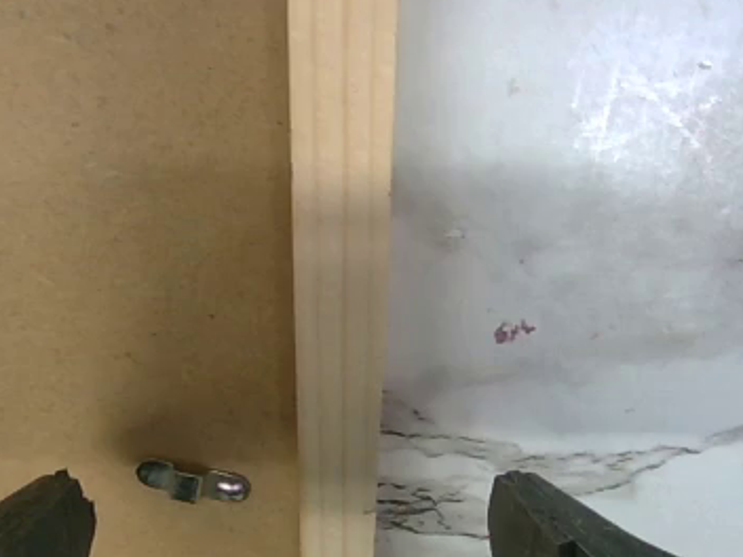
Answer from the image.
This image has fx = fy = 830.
so is the small metal clip left of the tool tip or what yes
What is the remaining forward travel for the fingers to reach the small metal clip? approximately 0.4 inches
